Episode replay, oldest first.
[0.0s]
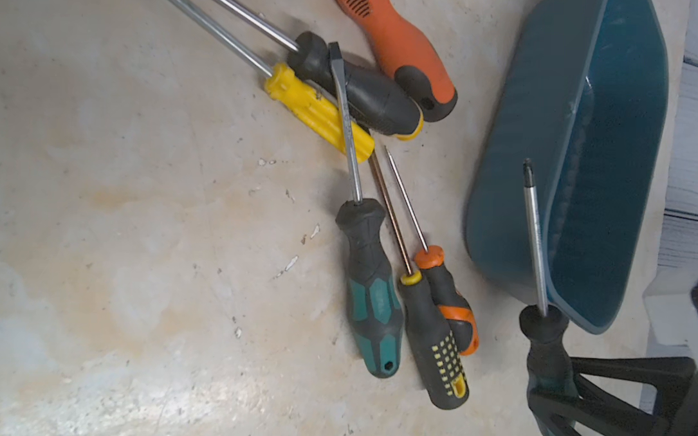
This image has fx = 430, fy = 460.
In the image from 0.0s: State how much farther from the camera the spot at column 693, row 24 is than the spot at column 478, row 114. 35.3 centimetres
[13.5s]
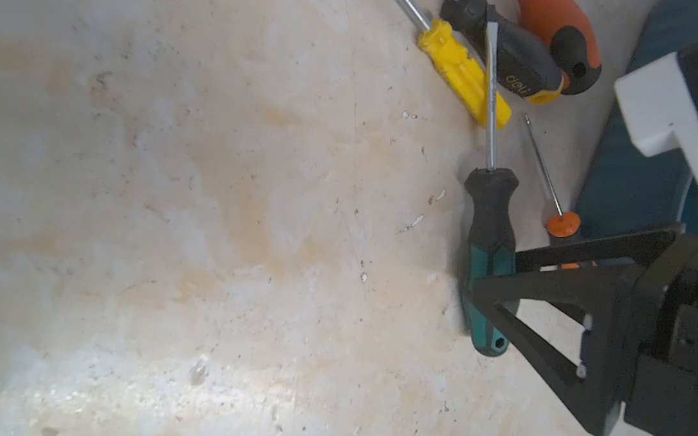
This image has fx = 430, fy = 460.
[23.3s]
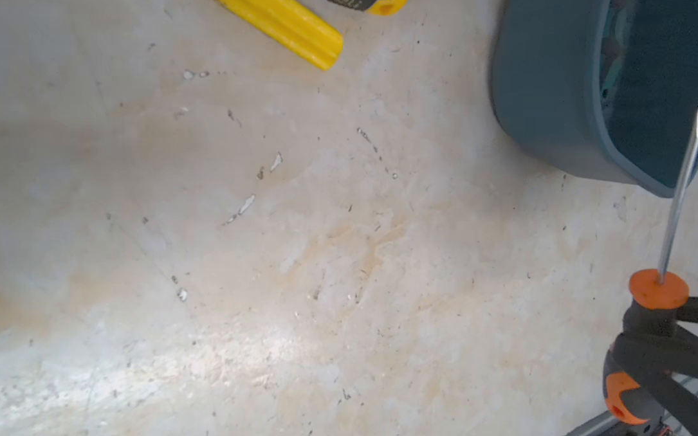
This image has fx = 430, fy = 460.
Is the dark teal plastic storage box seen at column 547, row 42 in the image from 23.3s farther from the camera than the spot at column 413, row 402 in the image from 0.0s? no
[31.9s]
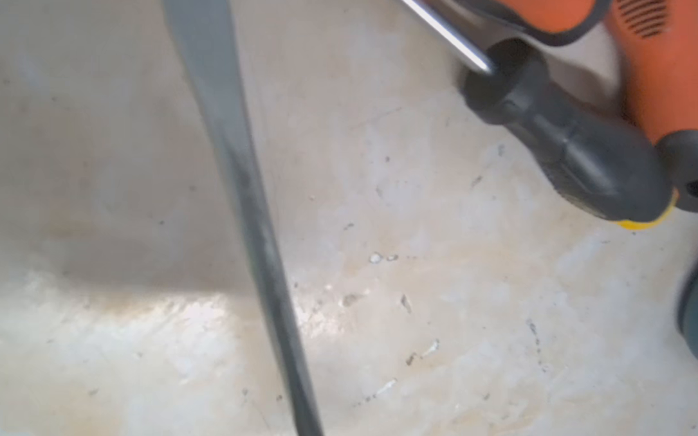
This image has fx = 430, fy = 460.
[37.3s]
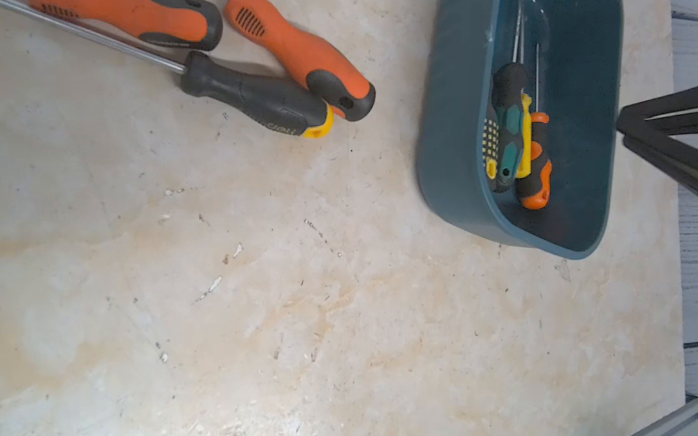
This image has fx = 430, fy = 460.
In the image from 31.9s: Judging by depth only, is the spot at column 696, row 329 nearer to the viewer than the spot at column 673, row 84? no
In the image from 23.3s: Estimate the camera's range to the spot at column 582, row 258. 36.6 centimetres
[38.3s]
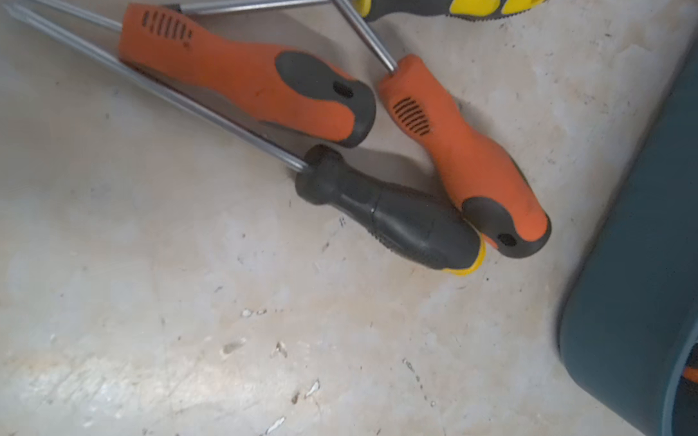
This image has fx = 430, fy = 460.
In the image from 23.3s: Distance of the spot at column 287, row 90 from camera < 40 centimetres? yes
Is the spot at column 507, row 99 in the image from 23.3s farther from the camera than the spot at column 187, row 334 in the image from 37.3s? yes
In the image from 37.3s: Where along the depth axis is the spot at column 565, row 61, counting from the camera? 39.9 centimetres
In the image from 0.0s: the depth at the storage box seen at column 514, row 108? 31.3 centimetres
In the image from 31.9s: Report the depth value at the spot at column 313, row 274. 12.8 centimetres
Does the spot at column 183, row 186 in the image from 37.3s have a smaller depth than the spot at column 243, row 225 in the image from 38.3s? no
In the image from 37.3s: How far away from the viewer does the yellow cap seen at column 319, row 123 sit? 24.7 centimetres
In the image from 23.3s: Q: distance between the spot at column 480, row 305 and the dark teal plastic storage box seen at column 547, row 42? 14.9 centimetres
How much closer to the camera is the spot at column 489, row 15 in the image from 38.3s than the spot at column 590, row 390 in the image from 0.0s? 11.8 centimetres
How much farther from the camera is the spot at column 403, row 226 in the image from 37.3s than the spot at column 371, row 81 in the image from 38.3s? 14.3 centimetres
